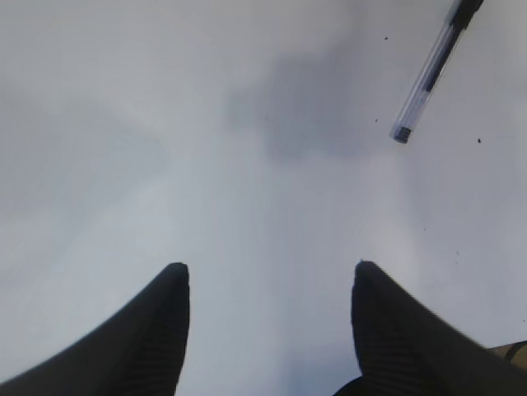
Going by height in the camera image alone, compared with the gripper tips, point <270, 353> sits lower.
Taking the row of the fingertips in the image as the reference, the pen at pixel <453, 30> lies above it.
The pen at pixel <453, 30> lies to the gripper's right.
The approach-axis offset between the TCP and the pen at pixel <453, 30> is 18.5 cm.
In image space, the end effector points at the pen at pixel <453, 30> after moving up.
